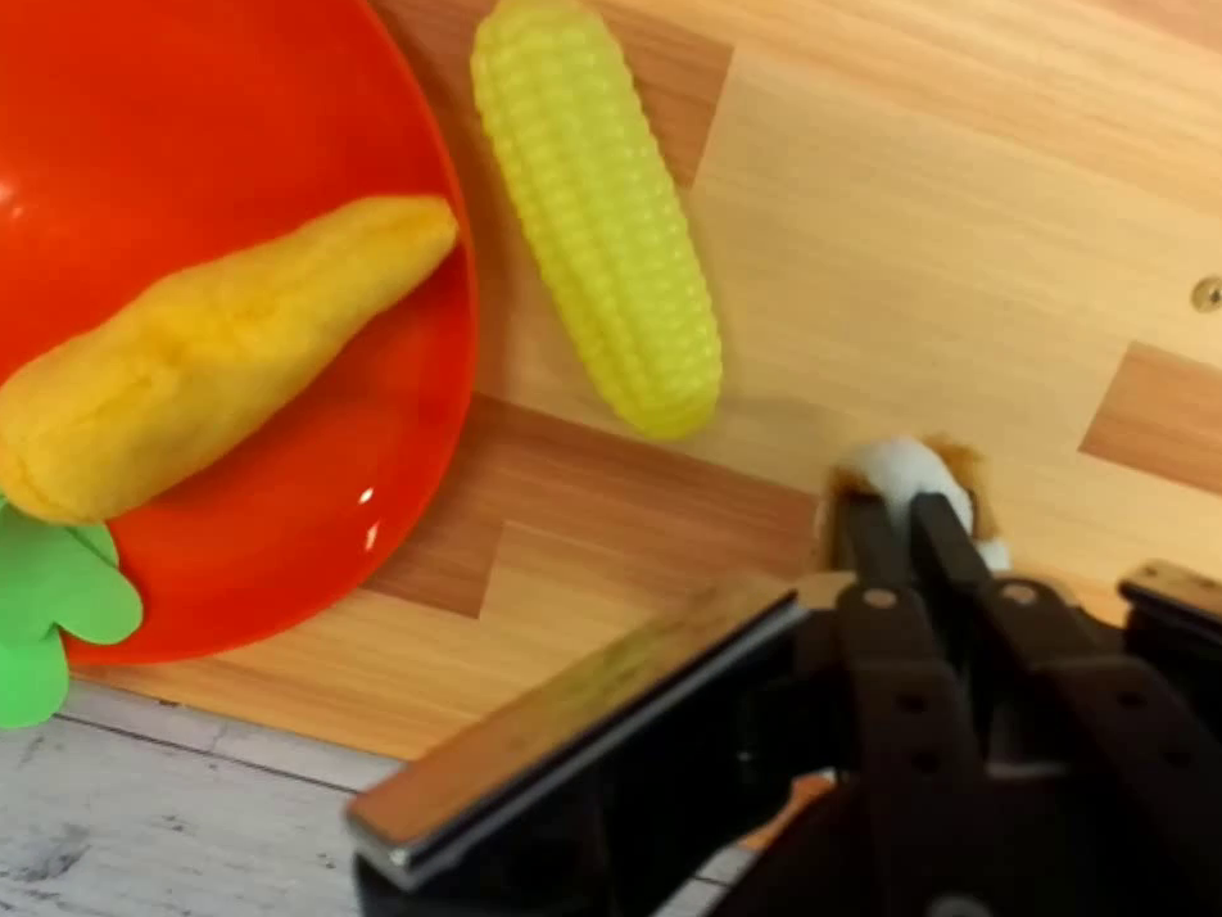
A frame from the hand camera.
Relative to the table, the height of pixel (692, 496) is 0.000 m.
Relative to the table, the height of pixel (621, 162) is 0.026 m.
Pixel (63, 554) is 0.017 m above the table.
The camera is 0.218 m above the table.
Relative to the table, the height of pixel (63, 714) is 0.029 m.
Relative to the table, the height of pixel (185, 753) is 0.032 m.
